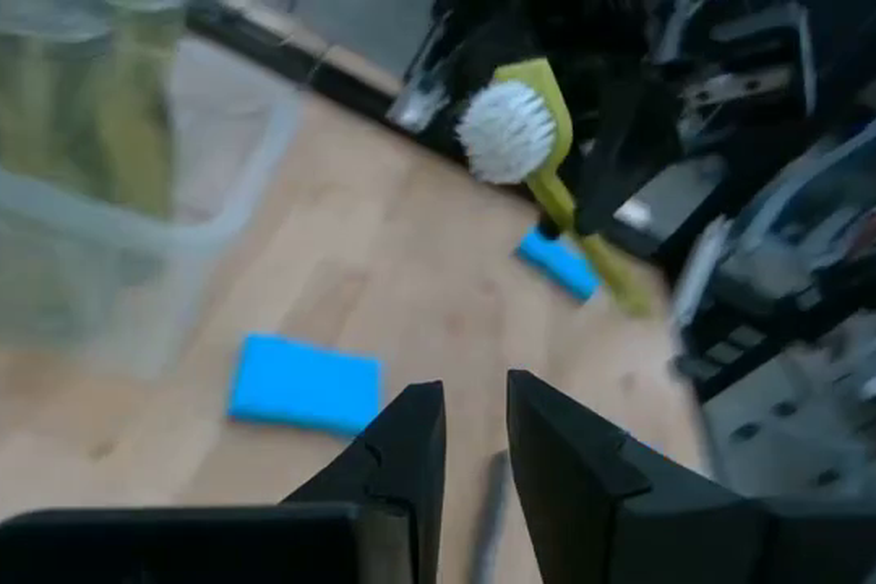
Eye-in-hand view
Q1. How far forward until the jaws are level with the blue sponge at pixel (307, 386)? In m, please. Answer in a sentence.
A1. Only counting the approach direction, the blue sponge at pixel (307, 386) is forward of the fingertip plane by 0.223 m.

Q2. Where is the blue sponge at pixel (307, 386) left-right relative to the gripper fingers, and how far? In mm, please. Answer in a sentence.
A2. Relative to the jaws, the side-to-side position of the blue sponge at pixel (307, 386) is 90 mm left.

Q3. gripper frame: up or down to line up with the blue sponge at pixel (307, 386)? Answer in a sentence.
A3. In the tool frame, the vertical direction toward the blue sponge at pixel (307, 386) is down.

